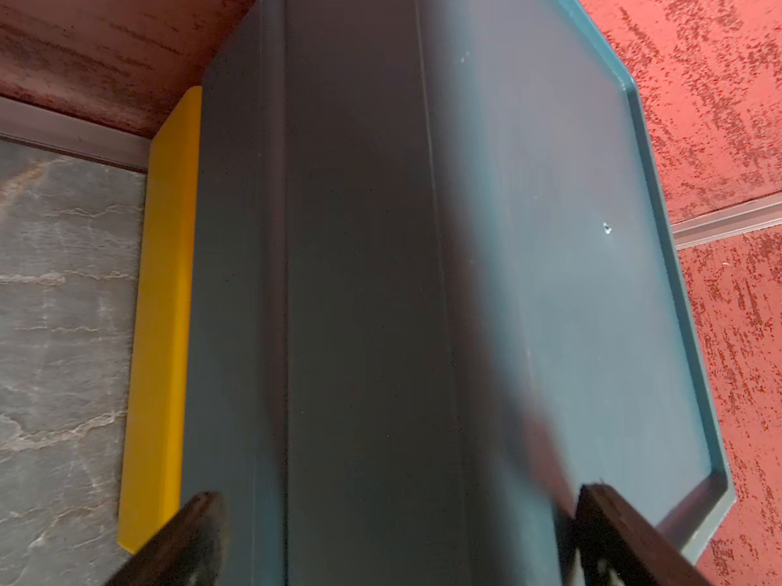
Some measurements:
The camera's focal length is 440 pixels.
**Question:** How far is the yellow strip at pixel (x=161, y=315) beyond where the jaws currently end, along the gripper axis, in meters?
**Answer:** approx. 0.109 m

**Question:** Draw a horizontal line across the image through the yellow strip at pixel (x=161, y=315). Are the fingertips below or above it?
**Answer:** below

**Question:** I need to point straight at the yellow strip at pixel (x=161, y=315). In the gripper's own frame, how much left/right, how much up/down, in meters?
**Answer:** left: 0.112 m; down: 0.024 m

